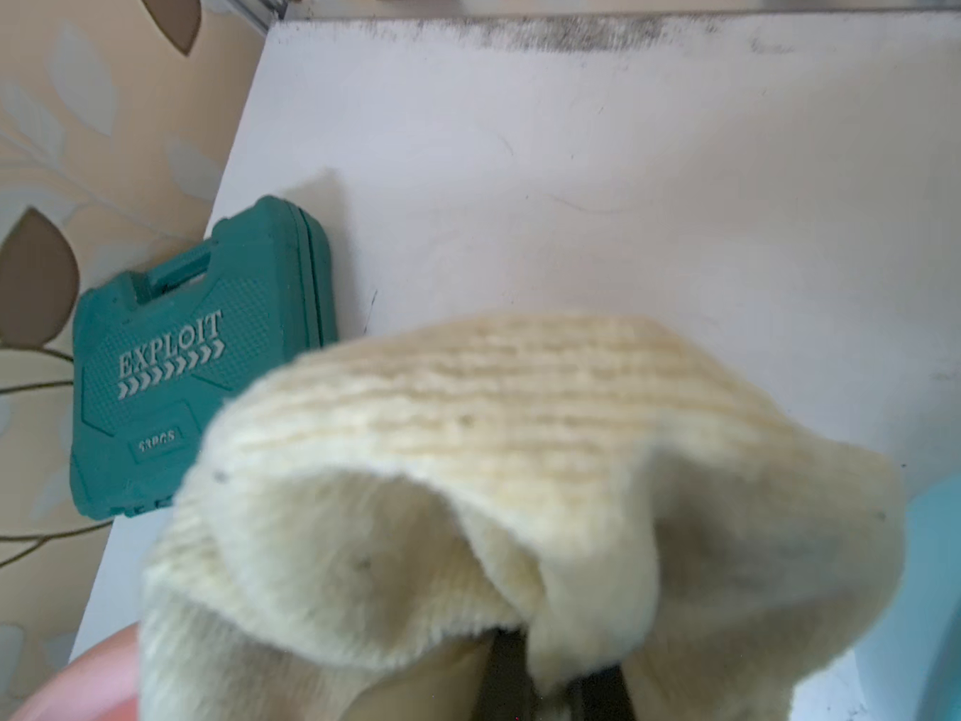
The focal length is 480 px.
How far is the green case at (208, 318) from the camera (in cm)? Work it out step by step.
Real size ≈ 26.9 cm
Edge pixels: (71, 453), (310, 218)
Size in the image = √((310 - 71)² + (453 - 218)²) = 335 px
Distance = focal length × real size / size in the image = 480 × 26.9 / 335 = 38.5 cm
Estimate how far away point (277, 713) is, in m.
0.085
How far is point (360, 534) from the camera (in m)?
0.067
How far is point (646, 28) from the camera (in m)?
0.359
